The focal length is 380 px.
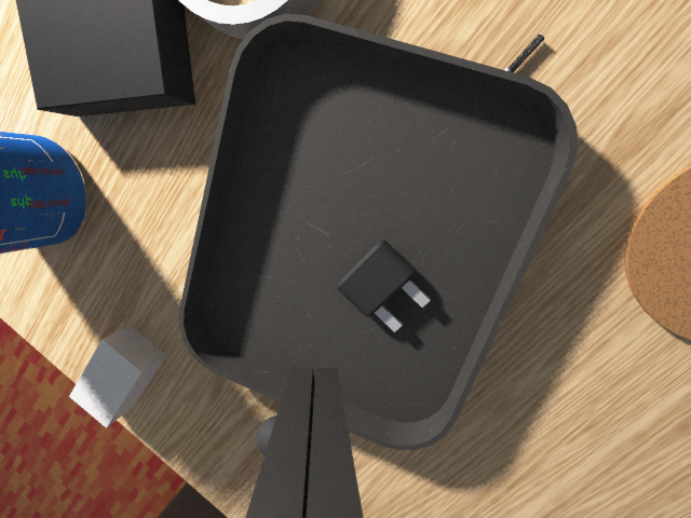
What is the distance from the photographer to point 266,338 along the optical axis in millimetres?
249

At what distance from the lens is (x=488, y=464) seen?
237 millimetres

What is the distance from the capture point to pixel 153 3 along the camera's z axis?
7.69 inches

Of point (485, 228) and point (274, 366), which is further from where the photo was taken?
point (274, 366)

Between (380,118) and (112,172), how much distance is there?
0.18 m

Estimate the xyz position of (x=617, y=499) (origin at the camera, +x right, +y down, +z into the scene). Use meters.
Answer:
(0.160, 0.141, 0.224)

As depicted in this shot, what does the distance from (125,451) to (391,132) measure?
5.878 feet

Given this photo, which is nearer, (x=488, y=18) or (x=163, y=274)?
(x=488, y=18)

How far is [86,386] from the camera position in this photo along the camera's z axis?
0.860 ft

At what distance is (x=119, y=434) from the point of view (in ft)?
4.93

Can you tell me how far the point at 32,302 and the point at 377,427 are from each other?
0.896 ft

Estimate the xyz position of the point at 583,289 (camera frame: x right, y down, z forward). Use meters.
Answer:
(0.128, 0.017, 0.205)

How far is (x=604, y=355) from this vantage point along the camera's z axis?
20.9 centimetres

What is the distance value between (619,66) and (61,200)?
0.32 metres

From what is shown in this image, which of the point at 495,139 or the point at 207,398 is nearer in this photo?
the point at 495,139

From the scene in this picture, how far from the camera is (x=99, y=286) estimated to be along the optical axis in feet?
0.90

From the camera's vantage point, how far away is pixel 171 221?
25.0 centimetres
